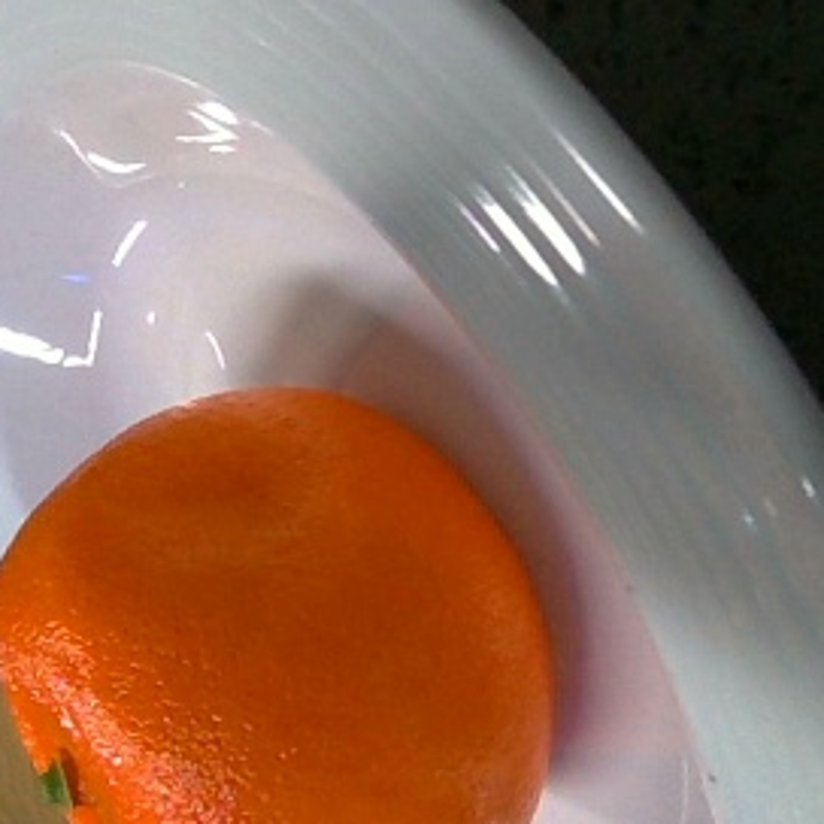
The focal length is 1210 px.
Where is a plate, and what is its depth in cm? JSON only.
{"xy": [198, 131], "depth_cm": 15.1}
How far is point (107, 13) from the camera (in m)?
0.13
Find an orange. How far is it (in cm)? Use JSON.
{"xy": [274, 655], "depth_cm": 12.4}
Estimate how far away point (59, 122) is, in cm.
16.1
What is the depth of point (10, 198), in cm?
18.3
